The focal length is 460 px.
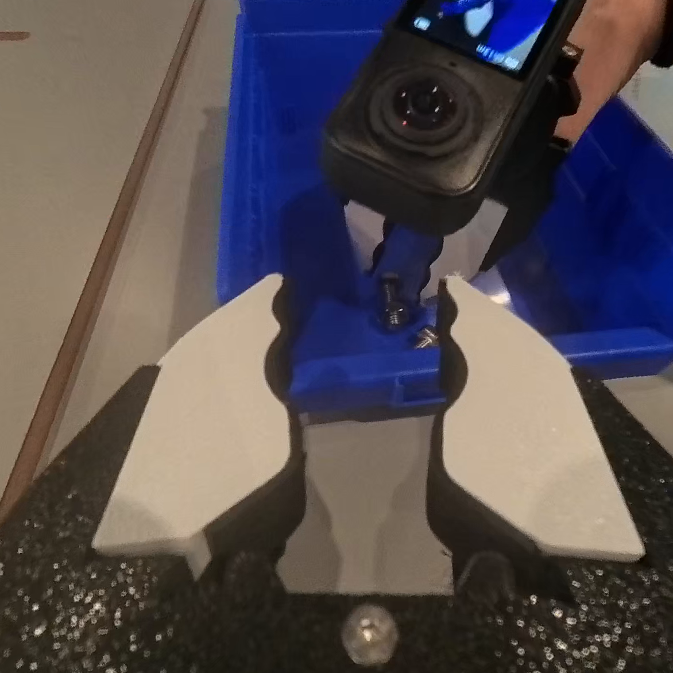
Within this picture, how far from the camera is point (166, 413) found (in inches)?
3.34

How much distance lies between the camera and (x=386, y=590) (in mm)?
204

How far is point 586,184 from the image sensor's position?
0.870 ft

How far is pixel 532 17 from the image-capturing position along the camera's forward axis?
111mm

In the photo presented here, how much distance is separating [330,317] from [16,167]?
27.1cm

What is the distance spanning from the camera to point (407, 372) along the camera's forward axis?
206mm

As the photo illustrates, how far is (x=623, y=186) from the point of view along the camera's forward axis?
0.237 meters

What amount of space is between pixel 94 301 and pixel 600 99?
295 millimetres

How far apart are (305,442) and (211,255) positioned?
0.494ft

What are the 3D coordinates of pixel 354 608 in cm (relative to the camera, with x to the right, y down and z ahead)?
(0.2, 3.0, 5.3)

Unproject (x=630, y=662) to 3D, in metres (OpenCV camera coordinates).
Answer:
(0.031, 0.033, 0.048)

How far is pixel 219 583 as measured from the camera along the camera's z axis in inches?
2.72

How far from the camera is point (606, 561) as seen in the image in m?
0.060

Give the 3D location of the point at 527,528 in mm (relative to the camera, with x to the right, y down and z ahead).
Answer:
(27, 26, 64)

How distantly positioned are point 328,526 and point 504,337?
15.3 cm

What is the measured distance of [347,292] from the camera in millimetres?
295
